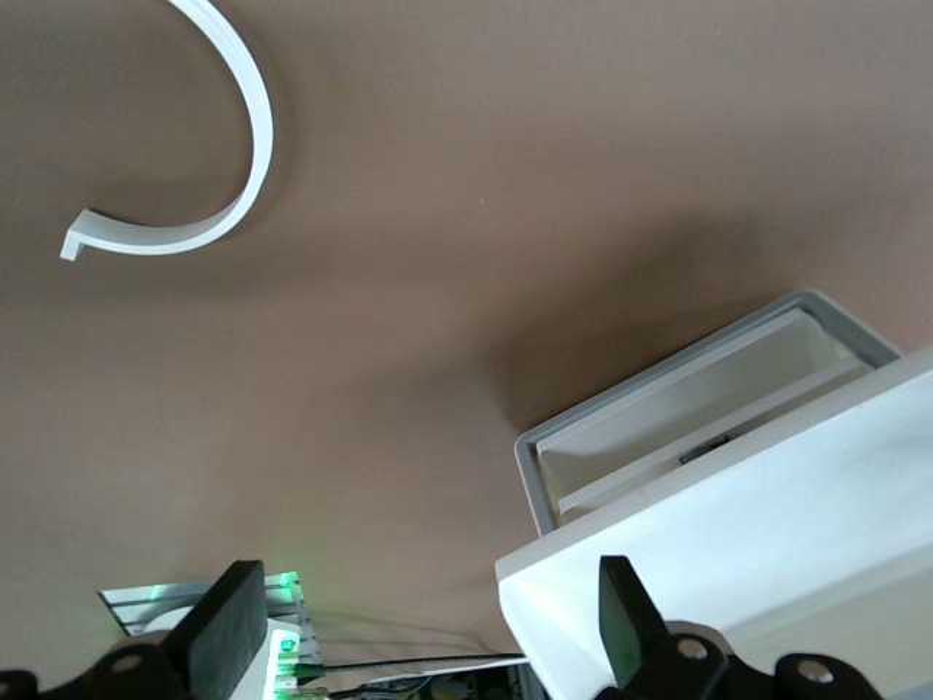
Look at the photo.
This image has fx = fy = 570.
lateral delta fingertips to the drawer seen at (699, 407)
21 cm right
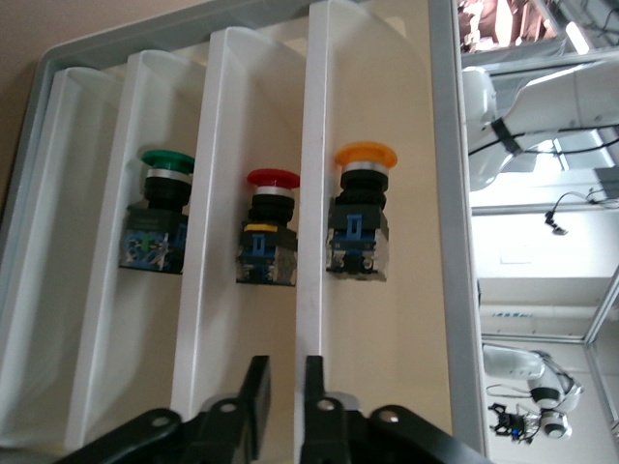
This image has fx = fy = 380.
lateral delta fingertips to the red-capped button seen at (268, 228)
2 cm left
